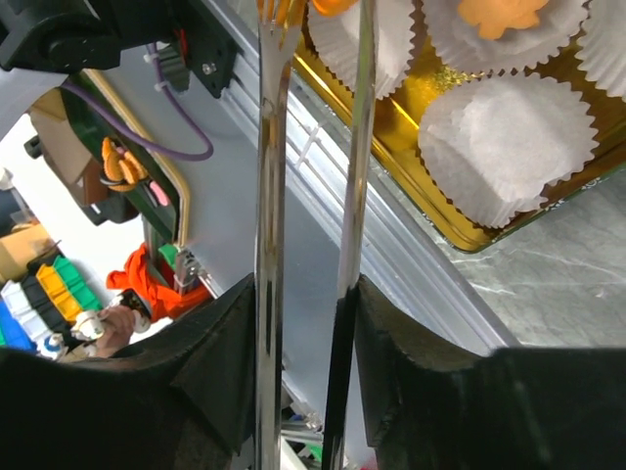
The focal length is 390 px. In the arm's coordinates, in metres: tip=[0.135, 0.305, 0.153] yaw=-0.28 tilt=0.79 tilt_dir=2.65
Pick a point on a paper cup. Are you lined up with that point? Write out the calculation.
Paper cup: pixel (501, 137)
Spot straight below the gripper: (474, 157)
Offset right in the image: about 0.010 m
Offset up in the image: about 0.015 m
Image right, in the arm's axes = (cos(yaw), sin(yaw)) = (cos(-0.28), sin(-0.28)) = (0.961, -0.276)
Image up, in the arm's axes = (-sin(yaw), cos(yaw)) = (0.276, 0.961)
Move = offset right * image right + offset up * image up = 0.010 * (0.961, -0.276) + 0.015 * (0.276, 0.961) = (0.014, 0.012) m
Target = tip + move = (0.135, 0.305) + (0.014, 0.012) = (0.149, 0.317) m
Distance to move = sqrt(0.014^2 + 0.012^2) = 0.018 m
Lined up (within 0.02 m)? 0.018 < 0.02, so yes
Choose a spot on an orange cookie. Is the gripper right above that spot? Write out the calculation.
Orange cookie: pixel (492, 15)
Spot straight below the gripper: (474, 157)
Offset right in the image: about -0.005 m (measured in the arm's xy plane; from this camera angle, the point appears right of the landing spot)
Offset up in the image: about 0.074 m
Image right, in the arm's axes = (cos(yaw), sin(yaw)) = (cos(-0.28), sin(-0.28)) = (0.961, -0.276)
Image up, in the arm's axes = (-sin(yaw), cos(yaw)) = (0.276, 0.961)
Move = offset right * image right + offset up * image up = -0.005 * (0.961, -0.276) + 0.074 * (0.276, 0.961) = (0.016, 0.072) m
Target = tip + move = (0.135, 0.305) + (0.016, 0.072) = (0.151, 0.377) m
Distance to move = sqrt(0.016^2 + 0.072^2) = 0.074 m
Lined up (within 0.02 m)? 0.074 >= 0.02, so no
